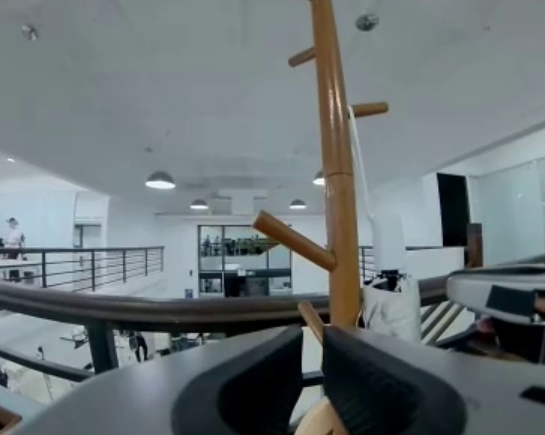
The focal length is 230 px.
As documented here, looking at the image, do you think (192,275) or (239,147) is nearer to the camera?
(239,147)

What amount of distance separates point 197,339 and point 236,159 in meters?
6.47

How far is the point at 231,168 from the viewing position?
19.953 ft

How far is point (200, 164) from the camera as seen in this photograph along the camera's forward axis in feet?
18.66

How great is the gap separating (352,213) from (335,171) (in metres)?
0.05

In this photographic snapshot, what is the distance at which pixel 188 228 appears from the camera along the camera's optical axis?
25.366 ft

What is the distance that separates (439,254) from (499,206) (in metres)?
2.78

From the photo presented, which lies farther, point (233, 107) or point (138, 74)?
point (233, 107)

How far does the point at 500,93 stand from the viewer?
1.72 m

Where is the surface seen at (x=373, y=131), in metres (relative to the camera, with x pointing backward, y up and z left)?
(-4.251, 1.826, -2.057)

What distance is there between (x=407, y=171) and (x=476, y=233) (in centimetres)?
186.1

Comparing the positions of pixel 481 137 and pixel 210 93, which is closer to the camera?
pixel 481 137

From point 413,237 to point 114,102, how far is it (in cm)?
612.5

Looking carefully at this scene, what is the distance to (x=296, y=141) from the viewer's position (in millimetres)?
4874

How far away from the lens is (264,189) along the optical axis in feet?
22.52

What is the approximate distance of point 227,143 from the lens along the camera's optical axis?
491.3 cm

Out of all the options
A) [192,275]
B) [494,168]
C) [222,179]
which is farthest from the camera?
[192,275]

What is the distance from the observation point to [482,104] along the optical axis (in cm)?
201.0

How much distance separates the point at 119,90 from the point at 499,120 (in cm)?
548.6

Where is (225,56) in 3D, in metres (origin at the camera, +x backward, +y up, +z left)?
(-2.779, 2.220, 0.707)

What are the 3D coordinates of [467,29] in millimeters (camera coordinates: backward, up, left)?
(-1705, 2437, -2353)

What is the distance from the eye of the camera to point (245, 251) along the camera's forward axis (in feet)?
26.72

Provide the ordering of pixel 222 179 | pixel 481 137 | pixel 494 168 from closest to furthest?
pixel 481 137 → pixel 494 168 → pixel 222 179
